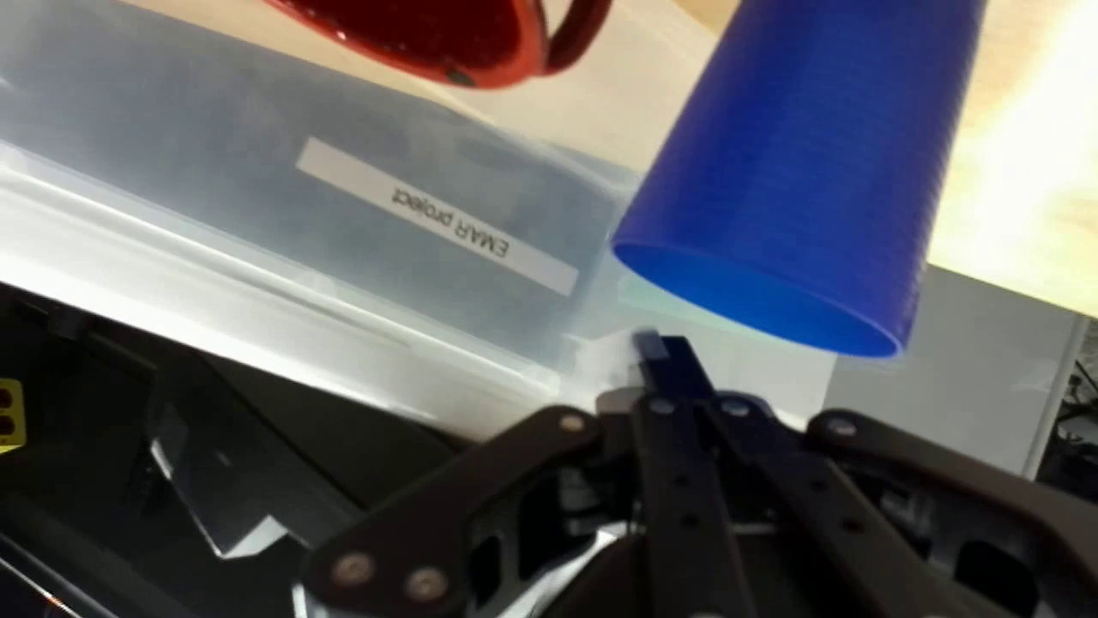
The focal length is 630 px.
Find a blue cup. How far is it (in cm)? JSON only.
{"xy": [775, 226], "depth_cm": 14.8}
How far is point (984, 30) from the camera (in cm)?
17.8
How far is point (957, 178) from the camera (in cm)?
25.4
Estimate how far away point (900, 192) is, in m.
0.153
